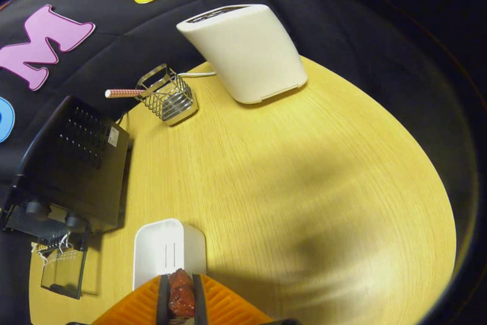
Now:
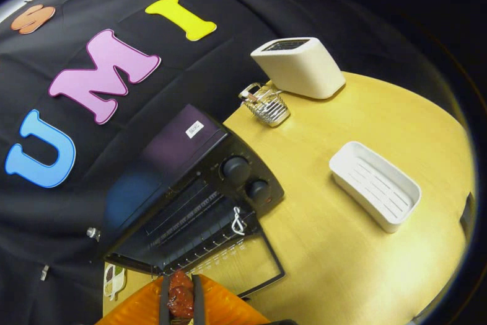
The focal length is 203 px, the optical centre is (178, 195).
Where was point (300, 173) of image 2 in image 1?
[144, 200]
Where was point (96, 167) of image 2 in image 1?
[31, 128]
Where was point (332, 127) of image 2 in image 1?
[213, 153]
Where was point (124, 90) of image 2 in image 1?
[55, 59]
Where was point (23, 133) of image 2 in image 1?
out of view
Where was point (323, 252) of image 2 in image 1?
[116, 289]
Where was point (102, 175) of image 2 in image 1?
[36, 135]
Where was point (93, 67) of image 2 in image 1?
[28, 41]
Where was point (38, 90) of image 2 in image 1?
out of view
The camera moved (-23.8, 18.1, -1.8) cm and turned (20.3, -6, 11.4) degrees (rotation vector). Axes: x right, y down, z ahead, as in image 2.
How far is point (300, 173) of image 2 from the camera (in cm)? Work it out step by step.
In image 1: (144, 200)
Lens distortion: too large to triangulate
Estimated depth ≈ 33.2 cm
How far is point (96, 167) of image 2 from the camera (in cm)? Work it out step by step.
In image 1: (31, 128)
Lens distortion: too large to triangulate
Estimated depth ≈ 77.4 cm
